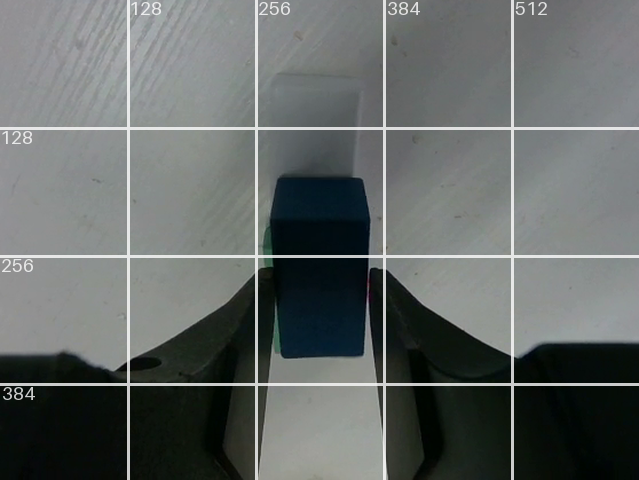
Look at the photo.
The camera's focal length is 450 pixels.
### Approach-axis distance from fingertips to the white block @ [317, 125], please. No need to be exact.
approx. 4 centimeters

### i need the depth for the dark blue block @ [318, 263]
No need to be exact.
approx. 14 centimeters

